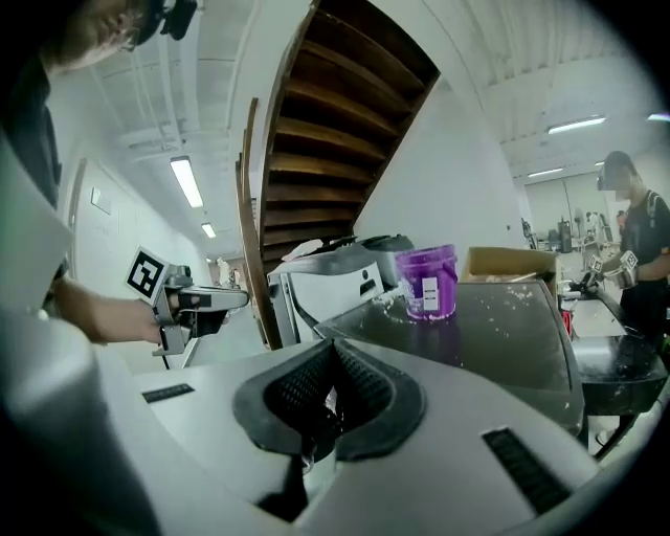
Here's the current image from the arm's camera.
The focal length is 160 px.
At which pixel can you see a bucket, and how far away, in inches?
x=427, y=281, 13.5 inches
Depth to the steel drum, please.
Steel drum not visible
